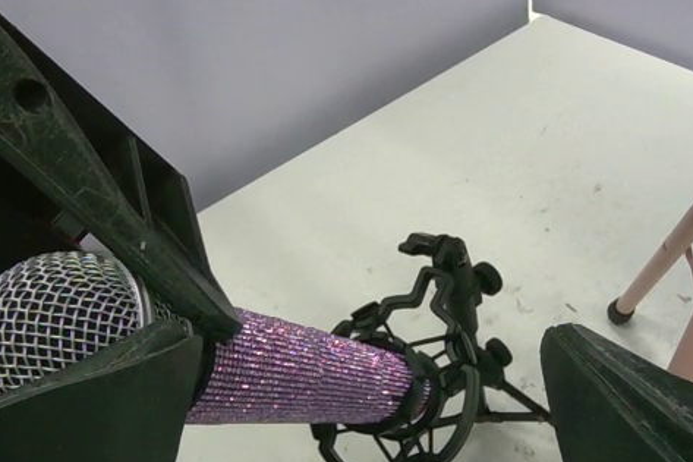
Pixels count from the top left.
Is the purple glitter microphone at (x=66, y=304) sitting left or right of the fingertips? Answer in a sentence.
To center on the purple glitter microphone at (x=66, y=304), the arm must translate left.

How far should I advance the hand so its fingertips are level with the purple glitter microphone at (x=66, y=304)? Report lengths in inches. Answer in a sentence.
Moving straight along its axis, the tool tip reaches the level of the purple glitter microphone at (x=66, y=304) after 0.4 inches.

